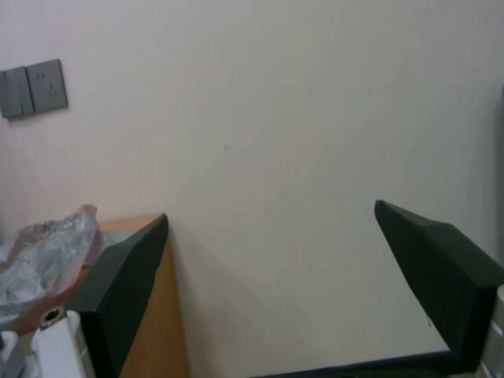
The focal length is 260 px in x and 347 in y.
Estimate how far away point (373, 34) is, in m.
0.618
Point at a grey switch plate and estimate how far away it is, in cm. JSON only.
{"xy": [44, 75], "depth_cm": 64.9}
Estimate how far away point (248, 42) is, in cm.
63.1
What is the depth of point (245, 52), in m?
0.634
